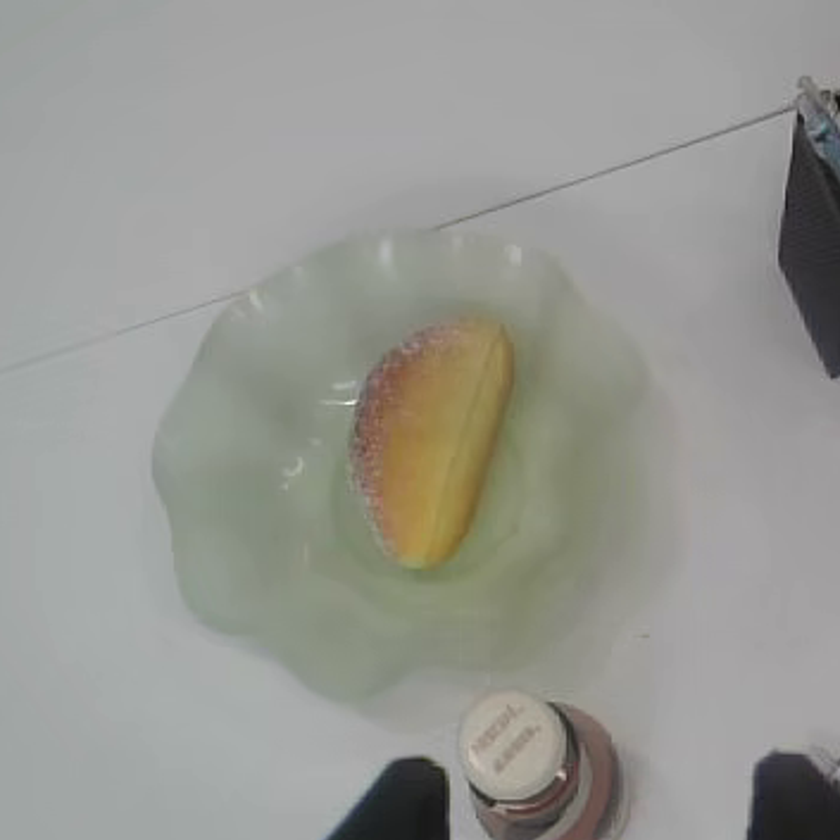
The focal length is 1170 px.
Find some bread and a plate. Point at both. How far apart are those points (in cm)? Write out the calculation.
Bread: pixel (434, 403), depth: about 50.3 cm
Plate: pixel (279, 560), depth: about 52.8 cm
Offset in the image plane: about 10.0 cm
Depth offset = 52.8 - 50.3 = 2.5 cm
Total distance = sqrt(offset in the image plane^2 + depth offset^2) = sqrt(10.0^2 + 2.5^2) = 10.3 cm
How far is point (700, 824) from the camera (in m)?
0.493
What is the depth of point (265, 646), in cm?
48.8
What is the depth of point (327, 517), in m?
0.552
